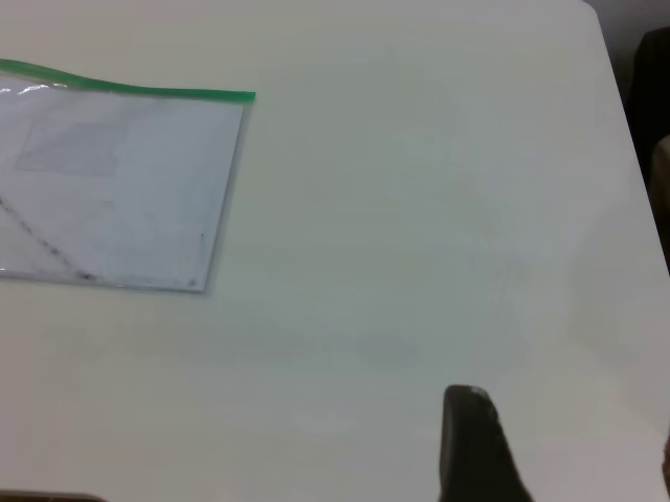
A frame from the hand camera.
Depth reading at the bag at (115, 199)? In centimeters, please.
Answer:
57.8
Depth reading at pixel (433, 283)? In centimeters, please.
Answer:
53.5
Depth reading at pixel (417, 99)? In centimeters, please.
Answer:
64.1
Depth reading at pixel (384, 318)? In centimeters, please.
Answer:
51.9
